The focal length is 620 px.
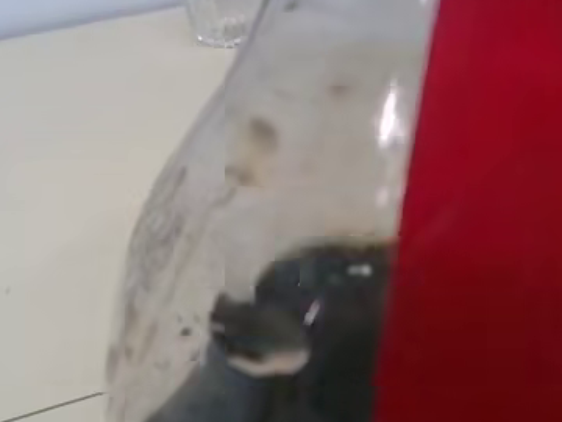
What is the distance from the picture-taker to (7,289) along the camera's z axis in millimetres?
222

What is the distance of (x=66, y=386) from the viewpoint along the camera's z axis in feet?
0.589

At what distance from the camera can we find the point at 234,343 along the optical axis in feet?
0.443

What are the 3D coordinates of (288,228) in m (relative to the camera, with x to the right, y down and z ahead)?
(0.002, 0.006, 0.182)

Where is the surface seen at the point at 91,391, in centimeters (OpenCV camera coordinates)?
(-5.4, 5.2, 17.7)

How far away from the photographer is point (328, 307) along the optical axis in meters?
0.142

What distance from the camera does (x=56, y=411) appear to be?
0.566 ft

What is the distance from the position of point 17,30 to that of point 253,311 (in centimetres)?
39.7

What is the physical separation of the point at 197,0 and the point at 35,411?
298 mm

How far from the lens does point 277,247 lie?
175 millimetres

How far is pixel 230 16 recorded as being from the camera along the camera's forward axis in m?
0.395

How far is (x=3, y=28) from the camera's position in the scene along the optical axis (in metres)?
0.465

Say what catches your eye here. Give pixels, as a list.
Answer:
- bottle (234, 244)
